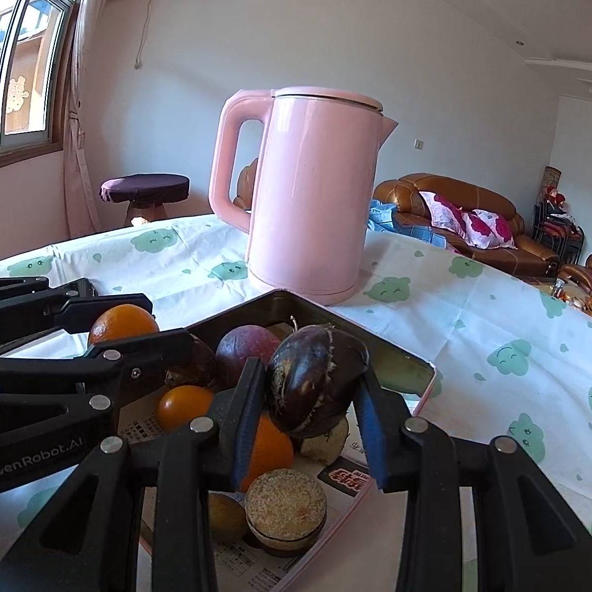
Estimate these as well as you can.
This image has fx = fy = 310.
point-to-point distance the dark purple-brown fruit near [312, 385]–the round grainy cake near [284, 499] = 2.5in
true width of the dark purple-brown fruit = 1.3in
